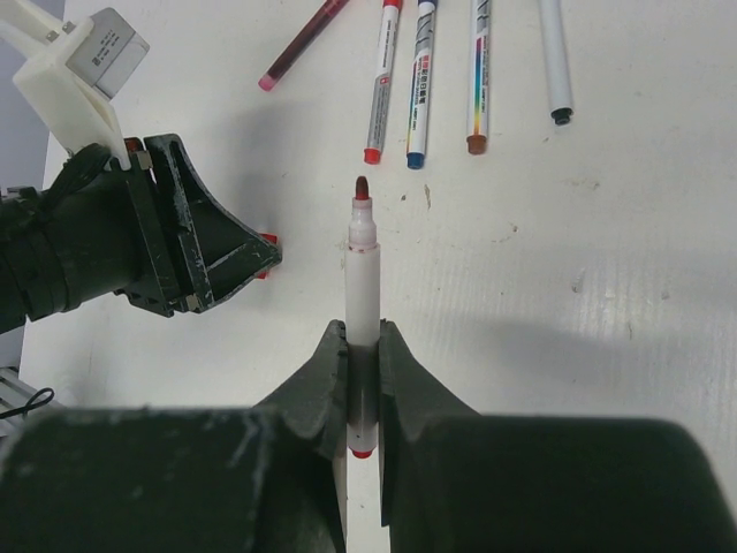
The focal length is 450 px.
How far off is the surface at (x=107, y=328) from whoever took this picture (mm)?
479
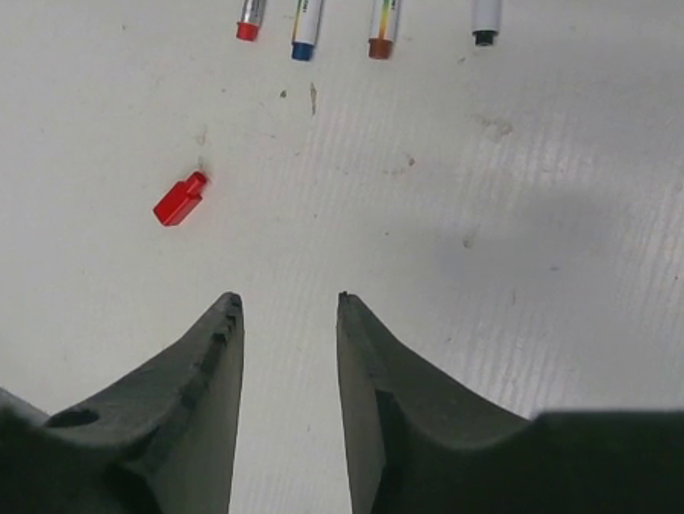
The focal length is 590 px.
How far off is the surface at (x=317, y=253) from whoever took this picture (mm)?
290
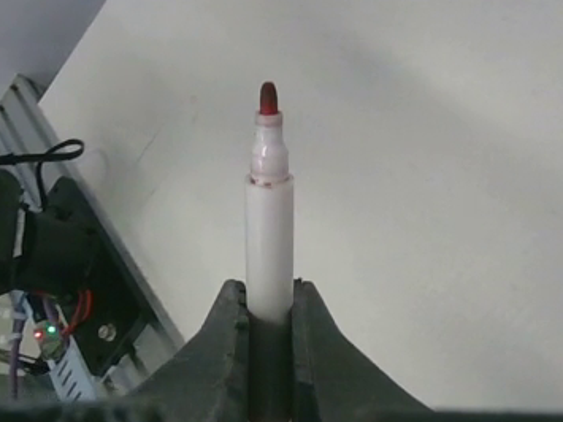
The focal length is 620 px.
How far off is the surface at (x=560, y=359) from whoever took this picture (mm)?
275
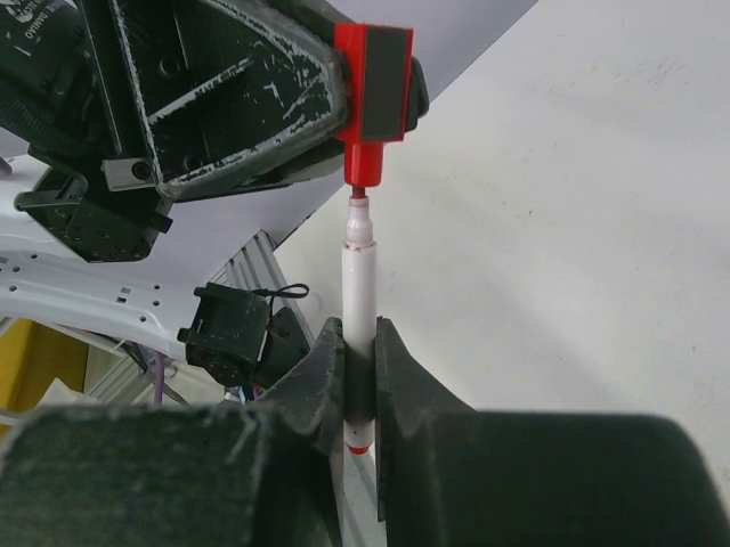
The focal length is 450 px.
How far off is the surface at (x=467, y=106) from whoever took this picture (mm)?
607
